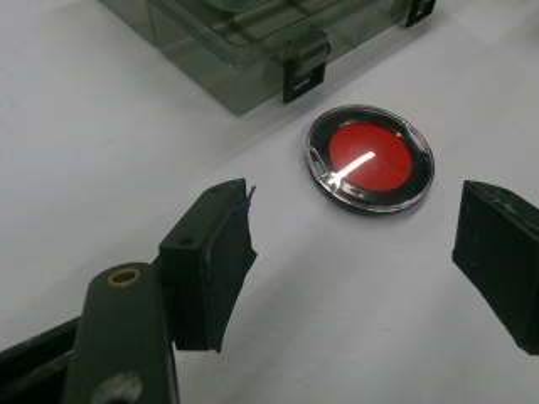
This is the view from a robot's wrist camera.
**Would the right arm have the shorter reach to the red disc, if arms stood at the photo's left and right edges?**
yes

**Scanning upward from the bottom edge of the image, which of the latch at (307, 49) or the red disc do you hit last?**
the latch

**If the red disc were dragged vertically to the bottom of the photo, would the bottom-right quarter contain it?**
yes

